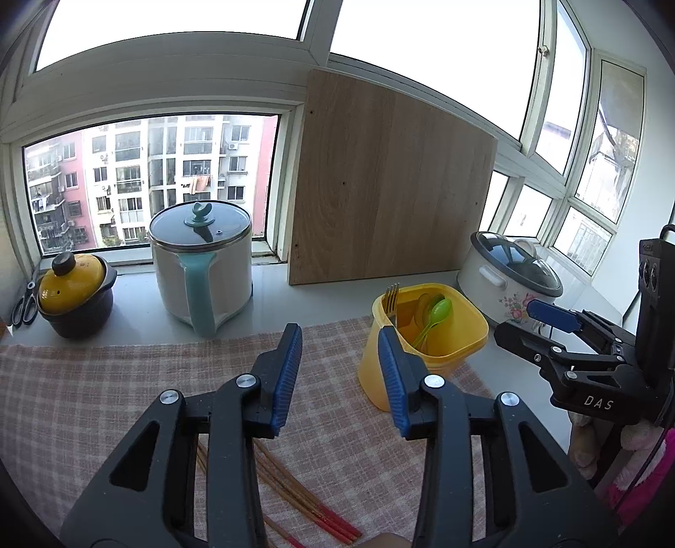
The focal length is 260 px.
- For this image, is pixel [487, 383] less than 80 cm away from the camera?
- yep
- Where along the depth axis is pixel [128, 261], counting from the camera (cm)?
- 41.9 cm
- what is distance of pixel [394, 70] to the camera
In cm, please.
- 47.7 cm
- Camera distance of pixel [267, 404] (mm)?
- 68 mm
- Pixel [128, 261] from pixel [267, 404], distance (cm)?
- 55.3 cm
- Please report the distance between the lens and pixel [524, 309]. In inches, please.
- 17.2 in
